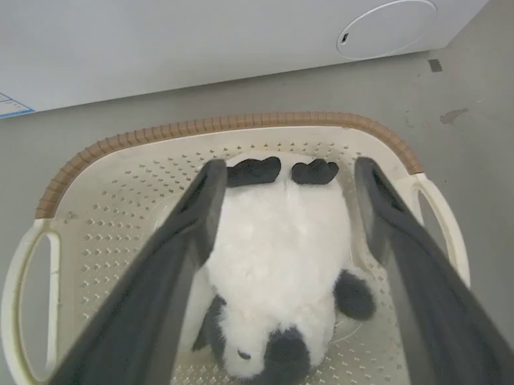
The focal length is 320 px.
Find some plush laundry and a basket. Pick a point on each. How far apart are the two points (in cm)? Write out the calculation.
Plush laundry: pixel (275, 236), depth ≈ 25.9 cm
Basket: pixel (97, 211), depth ≈ 28.6 cm
Offset in the image plane ≈ 16.1 cm
Depth offset = 28.6 − 25.9 = 2.7 cm
Distance = √(offset in the image plane² + depth offset²) = √(16.1² + 2.7²) = 16.3 cm
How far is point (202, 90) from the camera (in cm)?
42.2
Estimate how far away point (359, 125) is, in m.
0.263
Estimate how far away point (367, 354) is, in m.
0.282
